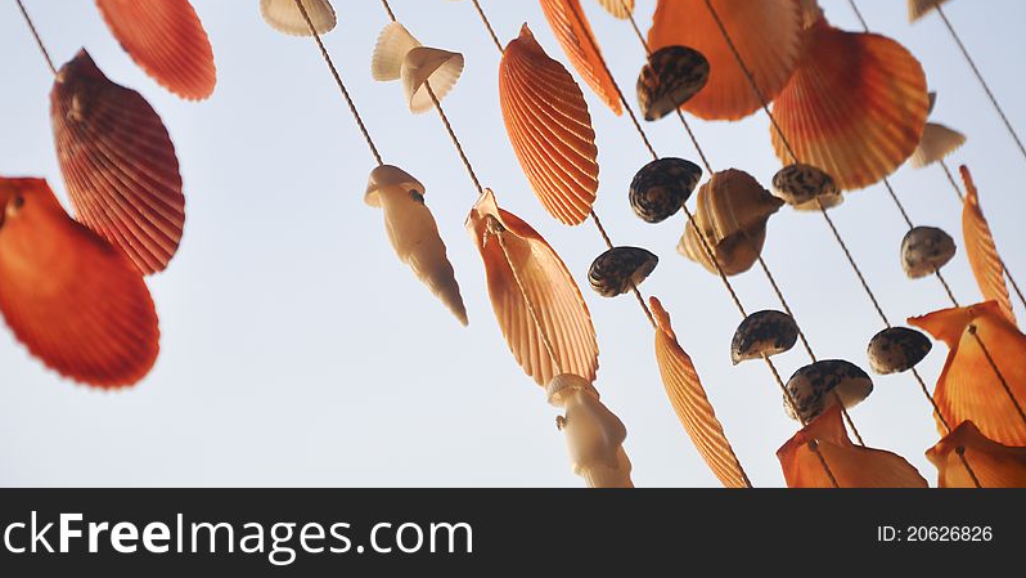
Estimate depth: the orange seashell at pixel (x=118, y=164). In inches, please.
14 inches
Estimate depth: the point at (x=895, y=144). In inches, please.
18 inches
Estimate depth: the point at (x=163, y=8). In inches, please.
14 inches
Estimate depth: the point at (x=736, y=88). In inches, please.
17 inches
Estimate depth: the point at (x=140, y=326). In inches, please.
14 inches
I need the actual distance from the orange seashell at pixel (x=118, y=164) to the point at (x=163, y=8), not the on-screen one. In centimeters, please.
4 centimeters
